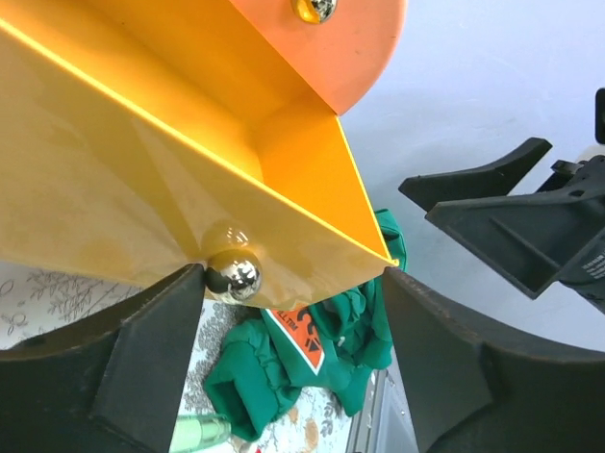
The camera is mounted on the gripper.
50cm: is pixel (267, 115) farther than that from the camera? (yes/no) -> no
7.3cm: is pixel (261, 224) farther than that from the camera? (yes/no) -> yes
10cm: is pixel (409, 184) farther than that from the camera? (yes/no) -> yes
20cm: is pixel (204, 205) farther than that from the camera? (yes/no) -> no
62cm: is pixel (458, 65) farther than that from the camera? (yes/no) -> no
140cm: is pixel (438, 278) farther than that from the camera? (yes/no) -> no
